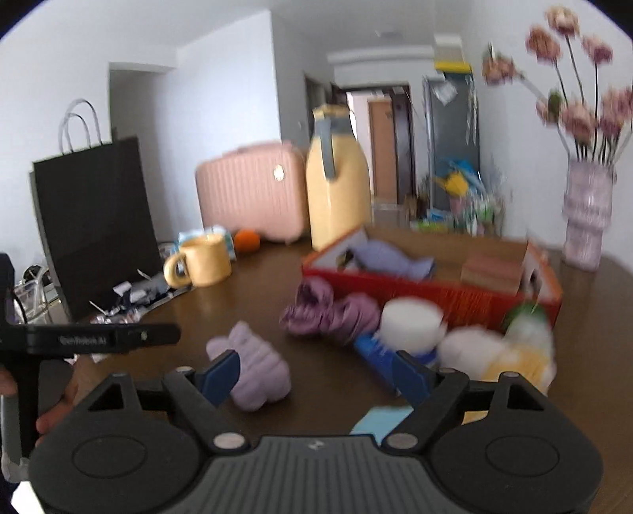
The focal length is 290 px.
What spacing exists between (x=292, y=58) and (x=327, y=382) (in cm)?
358.2

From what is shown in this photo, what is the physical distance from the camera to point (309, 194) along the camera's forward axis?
619mm

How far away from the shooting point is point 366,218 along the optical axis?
61.2 cm

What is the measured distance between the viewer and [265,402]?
26.1cm

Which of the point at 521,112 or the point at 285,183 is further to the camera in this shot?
the point at 521,112

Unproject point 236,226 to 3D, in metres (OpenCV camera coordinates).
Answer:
(-0.208, -0.151, 0.729)

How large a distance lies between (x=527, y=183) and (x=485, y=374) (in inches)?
64.52

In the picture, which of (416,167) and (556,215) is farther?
(416,167)

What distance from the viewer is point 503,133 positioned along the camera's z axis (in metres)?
1.590

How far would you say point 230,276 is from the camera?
0.559m

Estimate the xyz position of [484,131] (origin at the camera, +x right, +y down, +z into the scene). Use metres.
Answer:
(1.566, -1.447, 2.156)

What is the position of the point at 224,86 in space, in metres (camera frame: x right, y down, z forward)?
(-1.008, -2.160, 2.538)

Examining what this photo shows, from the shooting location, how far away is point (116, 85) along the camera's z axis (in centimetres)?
266.7

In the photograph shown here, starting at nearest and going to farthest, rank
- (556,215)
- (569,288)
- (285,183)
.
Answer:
(569,288)
(285,183)
(556,215)

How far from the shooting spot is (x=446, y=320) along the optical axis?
309 mm

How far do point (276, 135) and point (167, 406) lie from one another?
300.7 centimetres

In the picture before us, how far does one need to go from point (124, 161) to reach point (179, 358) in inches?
17.62

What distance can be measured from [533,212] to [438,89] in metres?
1.947

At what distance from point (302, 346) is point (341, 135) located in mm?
431

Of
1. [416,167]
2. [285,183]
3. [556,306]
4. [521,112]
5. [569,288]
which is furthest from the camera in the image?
[416,167]

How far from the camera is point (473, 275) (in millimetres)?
417

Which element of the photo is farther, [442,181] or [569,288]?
[442,181]

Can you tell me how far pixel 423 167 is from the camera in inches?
159.90
